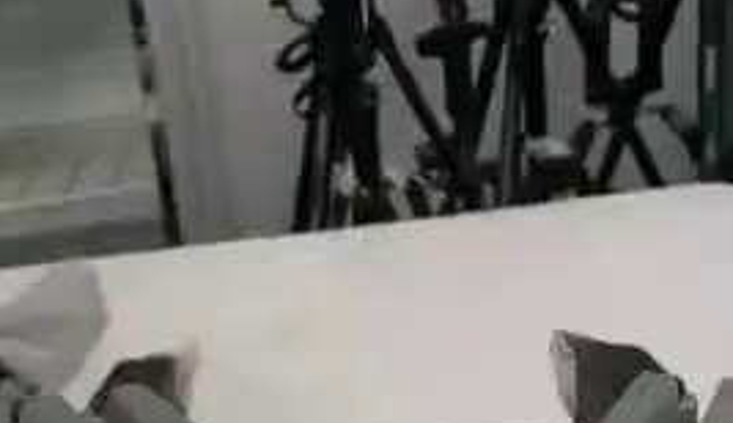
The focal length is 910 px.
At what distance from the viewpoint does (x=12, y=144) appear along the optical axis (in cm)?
136.9

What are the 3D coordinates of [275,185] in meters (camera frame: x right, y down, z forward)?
(-0.167, -0.049, 1.670)

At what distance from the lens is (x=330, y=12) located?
47.44 inches

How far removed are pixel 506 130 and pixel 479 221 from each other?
0.578 metres

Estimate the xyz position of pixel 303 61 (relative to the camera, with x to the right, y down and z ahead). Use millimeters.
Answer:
(-93, -220, 1332)

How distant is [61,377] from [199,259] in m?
0.175

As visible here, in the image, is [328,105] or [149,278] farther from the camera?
[328,105]

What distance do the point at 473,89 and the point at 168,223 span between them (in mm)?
489

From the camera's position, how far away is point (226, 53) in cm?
158.9

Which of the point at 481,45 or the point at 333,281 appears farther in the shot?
the point at 481,45

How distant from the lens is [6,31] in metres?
1.374

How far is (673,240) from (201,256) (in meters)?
0.348

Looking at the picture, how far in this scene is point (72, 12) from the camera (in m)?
1.379

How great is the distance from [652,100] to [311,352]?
127.9 cm

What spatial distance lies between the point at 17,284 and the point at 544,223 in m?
0.402

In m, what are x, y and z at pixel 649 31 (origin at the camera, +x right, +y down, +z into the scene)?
(0.437, -0.278, 1.399)

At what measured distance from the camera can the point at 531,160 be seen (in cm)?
131.1

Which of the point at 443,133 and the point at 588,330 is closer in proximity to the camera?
the point at 588,330

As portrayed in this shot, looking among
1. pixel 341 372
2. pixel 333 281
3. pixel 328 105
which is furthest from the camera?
pixel 328 105

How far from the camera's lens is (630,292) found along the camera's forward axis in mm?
577

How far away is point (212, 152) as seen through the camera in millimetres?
1622

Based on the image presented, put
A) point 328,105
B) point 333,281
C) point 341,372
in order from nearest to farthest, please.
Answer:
point 341,372, point 333,281, point 328,105

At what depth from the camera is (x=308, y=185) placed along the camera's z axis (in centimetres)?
123.2
